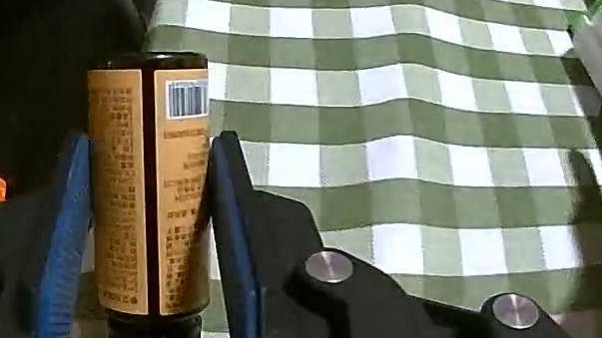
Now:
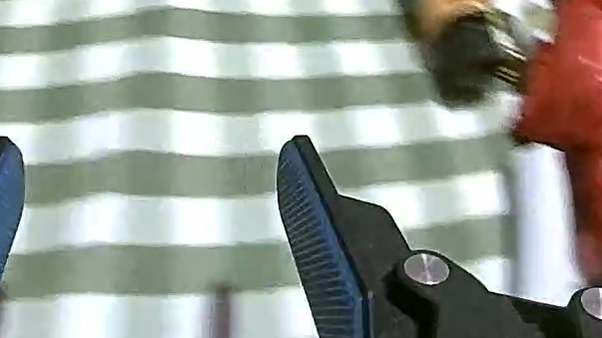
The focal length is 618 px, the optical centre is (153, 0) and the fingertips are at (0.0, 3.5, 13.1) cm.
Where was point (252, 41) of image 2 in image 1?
[484, 18]
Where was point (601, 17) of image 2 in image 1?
out of view
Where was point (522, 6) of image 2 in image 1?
out of view
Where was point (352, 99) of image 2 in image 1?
[564, 78]
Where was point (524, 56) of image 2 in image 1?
out of view
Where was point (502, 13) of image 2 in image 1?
out of view
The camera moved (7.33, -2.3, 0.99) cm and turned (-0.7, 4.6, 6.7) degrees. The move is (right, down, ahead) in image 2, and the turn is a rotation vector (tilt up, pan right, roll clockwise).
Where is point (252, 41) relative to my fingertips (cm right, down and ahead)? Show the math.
Match in image 1: (484, 18)
Lens distortion: too large to triangulate
Depth by eye: about 20.9 cm
Right of the camera = (x - centre x) * depth / focal length = (252 - 153) * 20.9 / 618 = 3.3 cm
Down from the camera = (y - centre y) * depth / focal length = (41 - 0) * 20.9 / 618 = 1.4 cm
Offset = (right, down, depth) - fingertips = (3.3, 1.4, 20.9) - (0.0, 3.5, 13.1) = (3.3, -2.1, 7.8) cm
Between the fingers? no
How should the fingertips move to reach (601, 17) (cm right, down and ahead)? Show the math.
Match in image 1: out of view, so can't triangulate
Depth by eye: about 15.7 cm
Right of the camera: about 14.1 cm
Down from the camera: about 0.5 cm
Offset = (right, down, depth) - fingertips = (14.1, 0.5, 15.7) - (0.0, 3.5, 13.1) = (14.1, -3.0, 2.6) cm
Between the fingers? no
